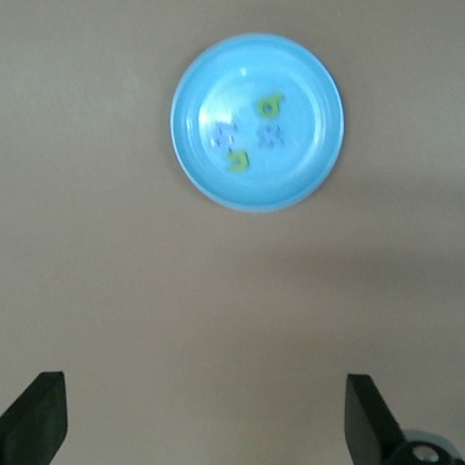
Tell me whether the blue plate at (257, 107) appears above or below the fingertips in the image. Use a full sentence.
In the image, the blue plate at (257, 107) is above the fingertips.
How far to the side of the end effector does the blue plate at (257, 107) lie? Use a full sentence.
The TCP must translate sideways to align with the blue plate at (257, 107), by 3.6 cm right.
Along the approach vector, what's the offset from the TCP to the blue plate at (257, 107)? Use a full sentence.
The gripper's remaining advance to be level with the blue plate at (257, 107) is 41.2 cm.
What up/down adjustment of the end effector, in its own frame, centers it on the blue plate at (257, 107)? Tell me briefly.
Move the gripper 16.2 cm up.
